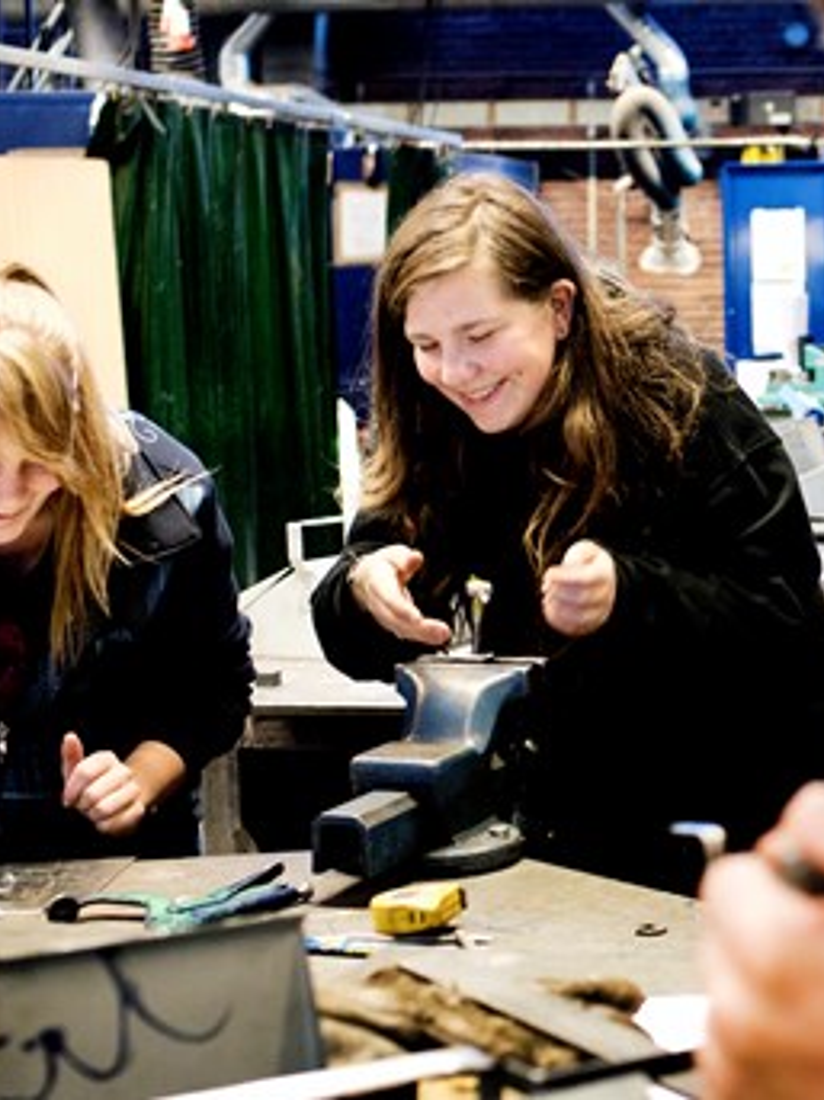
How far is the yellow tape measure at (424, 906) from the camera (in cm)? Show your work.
Edges: (369, 917), (468, 903)
Actual span ≈ 8.7 cm
Span in pixels = √((468 − 369)² + (917 − 903)²) = 100 px
Focal length ≈ 2200 px
Depth = focal length × actual span ÷ span in pixels = 2200 × 8.7 ÷ 100 = 191.4 cm
